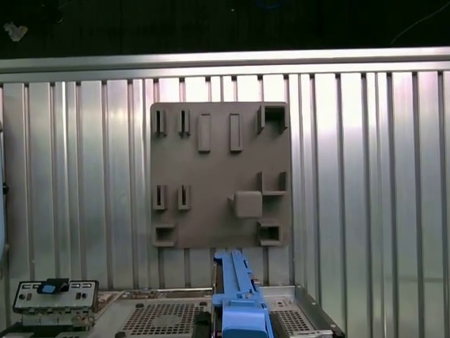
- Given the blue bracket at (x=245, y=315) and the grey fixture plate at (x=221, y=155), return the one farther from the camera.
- The grey fixture plate.
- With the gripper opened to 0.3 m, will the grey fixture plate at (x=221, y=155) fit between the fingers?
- Yes.
